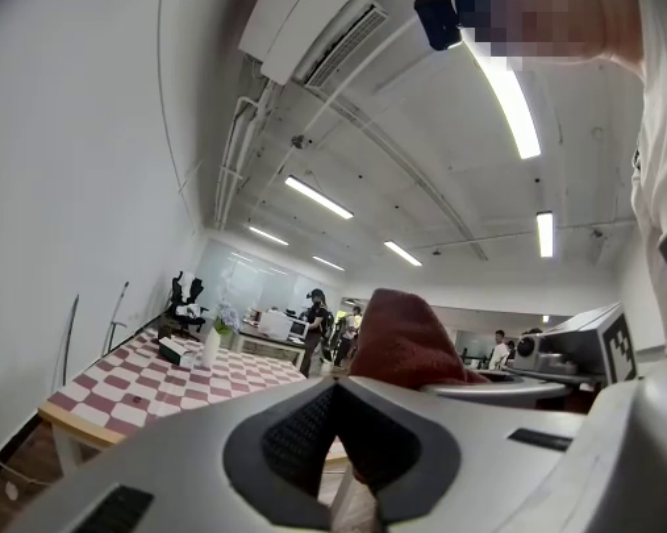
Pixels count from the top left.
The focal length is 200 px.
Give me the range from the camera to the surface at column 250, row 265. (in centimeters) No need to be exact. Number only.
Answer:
407
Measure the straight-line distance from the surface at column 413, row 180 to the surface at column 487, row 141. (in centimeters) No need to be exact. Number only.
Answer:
106
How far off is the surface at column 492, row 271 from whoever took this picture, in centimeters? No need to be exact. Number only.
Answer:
348
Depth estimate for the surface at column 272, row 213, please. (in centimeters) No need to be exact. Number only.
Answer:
440
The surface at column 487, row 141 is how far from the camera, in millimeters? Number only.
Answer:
1628
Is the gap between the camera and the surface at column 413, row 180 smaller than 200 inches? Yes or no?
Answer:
Yes.
